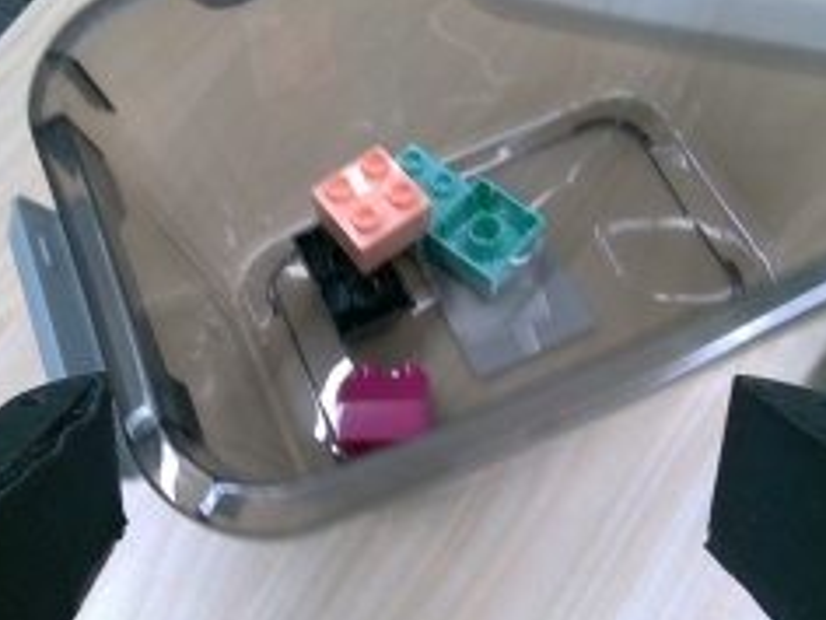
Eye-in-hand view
**Question:** Teleop here, how wide is the salmon-orange square brick seen at (x=372, y=208) so I can set the jaws?
**Answer:** 3.2 centimetres

**Question:** Give me the range from the camera to the salmon-orange square brick seen at (x=372, y=208).
**Answer:** 26.9 centimetres

